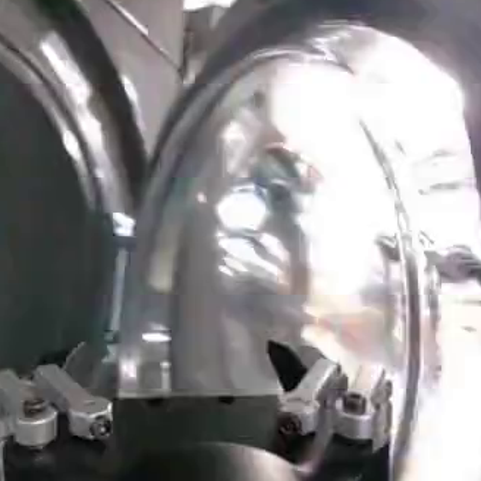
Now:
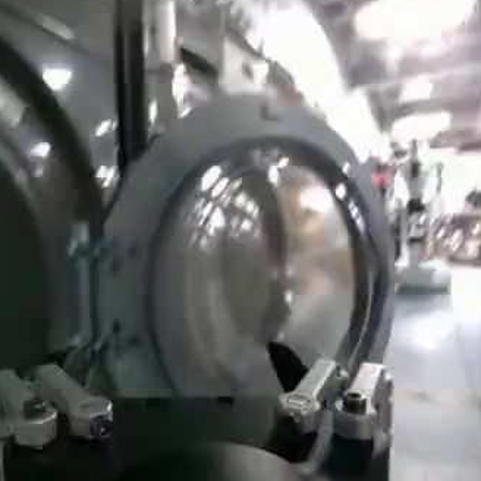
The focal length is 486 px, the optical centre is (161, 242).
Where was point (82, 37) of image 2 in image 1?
[153, 37]
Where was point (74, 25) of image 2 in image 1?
[146, 25]
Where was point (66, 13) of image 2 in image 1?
[141, 10]
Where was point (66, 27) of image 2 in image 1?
[139, 22]
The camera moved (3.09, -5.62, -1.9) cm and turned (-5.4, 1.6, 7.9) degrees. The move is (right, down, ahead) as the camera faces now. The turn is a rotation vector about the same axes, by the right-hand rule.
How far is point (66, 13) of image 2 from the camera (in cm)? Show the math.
In image 1: (141, 10)
Lens distortion: small
Without the rotation = (141, 10) rotated by (5.4, -1.6, -7.9) degrees = (89, -43)
Shift in y = -43 - 13 = -56 px
Pixels from centre = -43 - 242 = -285 px
Depth = (focal length * move down - pixels from centre * move ahead) / shift = (486 * (-5.62) - (-285) * (-1.9)) / (-56) = (-2731.32 - 541.5) / (-56) = -3272.82 / (-56) = 58.4 cm
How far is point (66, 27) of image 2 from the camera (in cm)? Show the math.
In image 1: (139, 22)
Lens distortion: small
Without the rotation = (139, 22) rotated by (5.4, -1.6, -7.9) degrees = (89, -30)
Shift in y = -30 - 27 = -57 px
Pixels from centre = -30 - 242 = -272 px
Depth = (focal length * move down - pixels from centre * move ahead) / shift = (486 * (-5.62) - (-272) * (-1.9)) / (-57) = (-2731.32 - 516.8) / (-57) = -3248.12 / (-57) = 57.0 cm
